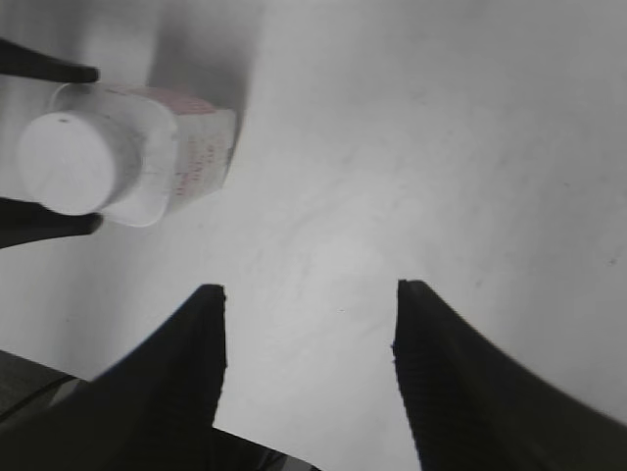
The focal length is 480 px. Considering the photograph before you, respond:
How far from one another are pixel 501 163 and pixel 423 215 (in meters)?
0.052

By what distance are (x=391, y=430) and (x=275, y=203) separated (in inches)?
6.88

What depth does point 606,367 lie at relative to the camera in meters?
0.298

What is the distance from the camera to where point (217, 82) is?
0.290m

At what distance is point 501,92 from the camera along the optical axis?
0.267 meters

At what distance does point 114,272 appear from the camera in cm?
33.4

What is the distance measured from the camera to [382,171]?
288mm

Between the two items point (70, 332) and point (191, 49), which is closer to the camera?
point (191, 49)

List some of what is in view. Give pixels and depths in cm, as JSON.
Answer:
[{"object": "bottle", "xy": [191, 158], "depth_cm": 24.1}]

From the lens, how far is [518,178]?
0.277 m

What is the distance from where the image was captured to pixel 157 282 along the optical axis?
0.330 m

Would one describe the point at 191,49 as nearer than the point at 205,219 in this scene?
Yes

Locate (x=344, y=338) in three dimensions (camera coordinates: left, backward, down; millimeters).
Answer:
(-19, -319, 80)

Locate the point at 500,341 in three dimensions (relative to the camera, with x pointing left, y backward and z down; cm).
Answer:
(-11.6, -30.4, 7.8)

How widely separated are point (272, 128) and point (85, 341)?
210 millimetres

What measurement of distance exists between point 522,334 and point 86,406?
0.285 meters

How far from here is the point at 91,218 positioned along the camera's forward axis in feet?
0.736

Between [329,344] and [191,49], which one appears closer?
[191,49]
